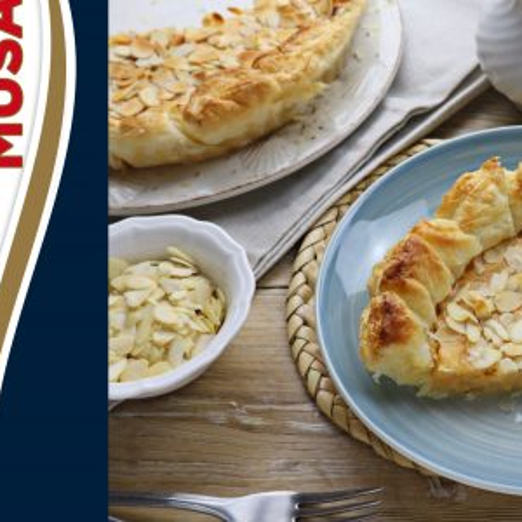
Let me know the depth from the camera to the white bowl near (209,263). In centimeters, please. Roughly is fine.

Around 76 centimetres

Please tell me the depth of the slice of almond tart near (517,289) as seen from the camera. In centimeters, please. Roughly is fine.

Around 75 centimetres

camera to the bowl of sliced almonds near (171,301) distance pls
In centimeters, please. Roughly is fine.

Around 74 centimetres

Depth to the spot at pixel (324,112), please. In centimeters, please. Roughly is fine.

Around 86 centimetres

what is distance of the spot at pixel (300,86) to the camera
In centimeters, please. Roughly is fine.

Around 84 centimetres

